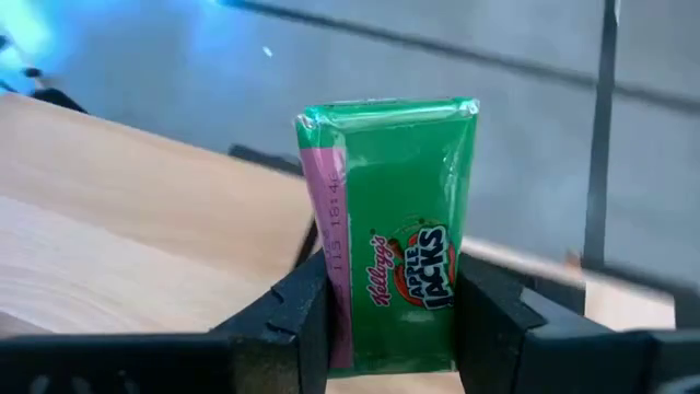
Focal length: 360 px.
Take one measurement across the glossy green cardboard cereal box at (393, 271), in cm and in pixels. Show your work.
Real size ≈ 6.5 cm
Edges: (386, 101), (398, 372)
Size in pixels = √((398 - 386)² + (372 - 101)²) = 271 px
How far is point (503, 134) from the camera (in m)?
1.58
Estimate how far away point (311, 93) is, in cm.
168.3
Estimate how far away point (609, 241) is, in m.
1.37
